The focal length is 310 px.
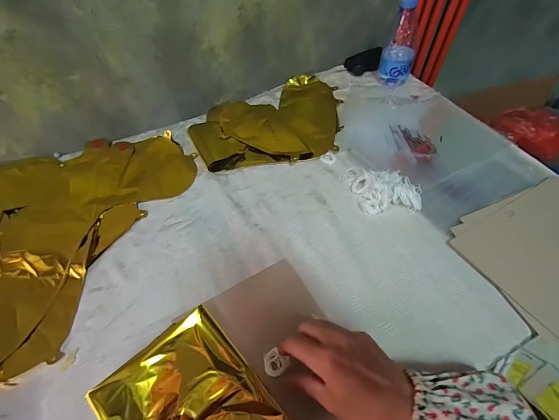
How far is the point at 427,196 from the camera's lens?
18.97 inches

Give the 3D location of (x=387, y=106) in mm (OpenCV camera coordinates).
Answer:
(207, -198, 591)

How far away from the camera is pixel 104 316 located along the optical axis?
1.271 feet

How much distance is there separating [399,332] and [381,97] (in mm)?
440

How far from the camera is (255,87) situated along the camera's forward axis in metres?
0.672

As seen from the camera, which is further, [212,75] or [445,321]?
[212,75]

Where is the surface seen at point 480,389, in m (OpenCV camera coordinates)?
(0.177, 0.159, 0.273)

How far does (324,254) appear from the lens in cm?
43.4

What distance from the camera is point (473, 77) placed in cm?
104.4

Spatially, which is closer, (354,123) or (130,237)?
(130,237)

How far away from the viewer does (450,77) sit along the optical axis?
1047 mm

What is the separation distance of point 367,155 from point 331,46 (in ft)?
0.959

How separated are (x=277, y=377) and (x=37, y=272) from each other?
1.144 feet

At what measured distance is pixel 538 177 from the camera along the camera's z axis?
49.2cm

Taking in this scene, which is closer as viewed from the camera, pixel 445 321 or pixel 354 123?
pixel 445 321

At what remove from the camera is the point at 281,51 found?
2.077 feet

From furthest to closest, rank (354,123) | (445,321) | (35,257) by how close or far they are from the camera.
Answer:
1. (354,123)
2. (35,257)
3. (445,321)

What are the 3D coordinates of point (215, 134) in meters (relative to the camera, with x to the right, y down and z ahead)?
(-0.121, -0.143, 0.584)

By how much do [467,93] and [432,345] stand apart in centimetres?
104.1

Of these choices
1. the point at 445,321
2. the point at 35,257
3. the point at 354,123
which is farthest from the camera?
the point at 354,123

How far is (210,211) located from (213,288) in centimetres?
13.3

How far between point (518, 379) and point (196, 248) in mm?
1016

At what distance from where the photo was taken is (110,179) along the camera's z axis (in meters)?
0.531
